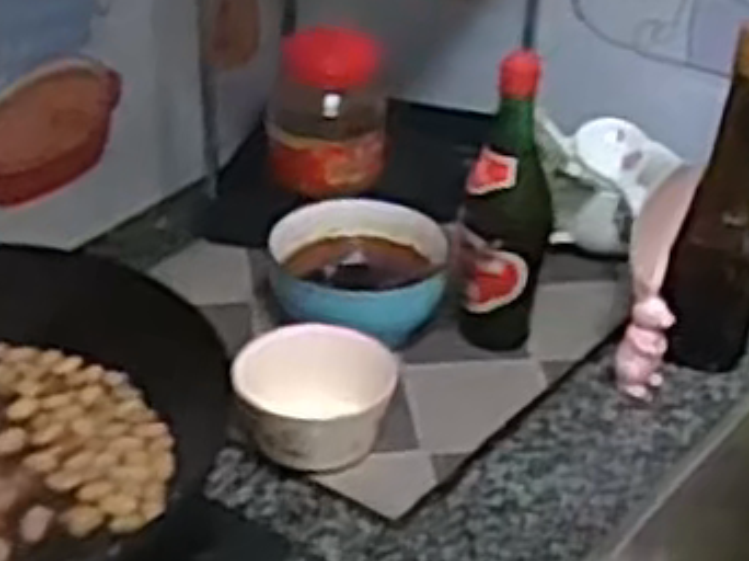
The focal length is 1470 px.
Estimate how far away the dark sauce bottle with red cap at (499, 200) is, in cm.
110.4
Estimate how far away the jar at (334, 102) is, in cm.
126.0
